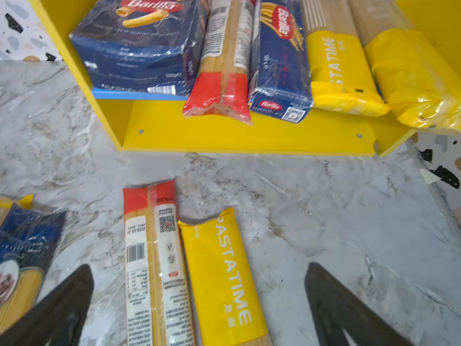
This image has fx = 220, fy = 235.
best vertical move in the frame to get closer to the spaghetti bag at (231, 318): down
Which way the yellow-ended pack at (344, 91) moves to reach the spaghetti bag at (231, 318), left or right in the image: left.
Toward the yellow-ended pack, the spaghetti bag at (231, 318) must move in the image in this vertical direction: up.
